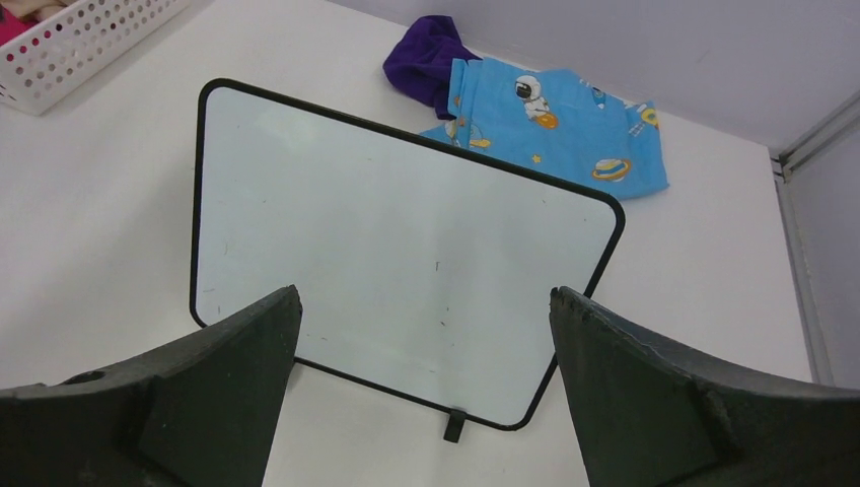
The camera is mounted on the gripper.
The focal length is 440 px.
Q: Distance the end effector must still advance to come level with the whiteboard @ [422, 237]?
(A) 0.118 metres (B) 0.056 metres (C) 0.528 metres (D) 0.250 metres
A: (A)
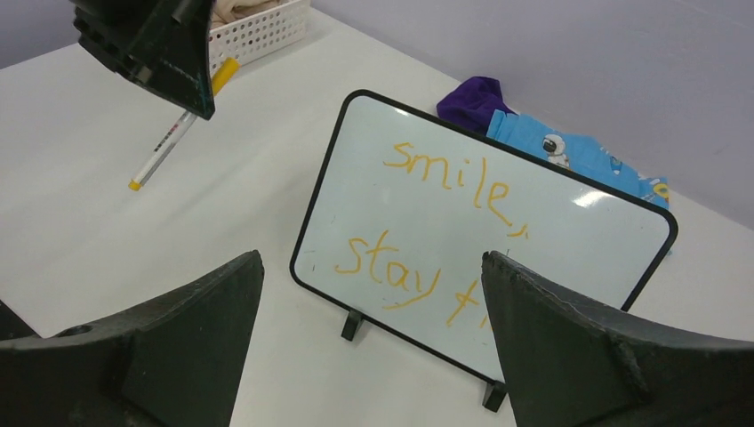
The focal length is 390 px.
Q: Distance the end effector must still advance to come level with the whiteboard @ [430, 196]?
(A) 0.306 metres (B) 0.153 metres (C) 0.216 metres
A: (B)
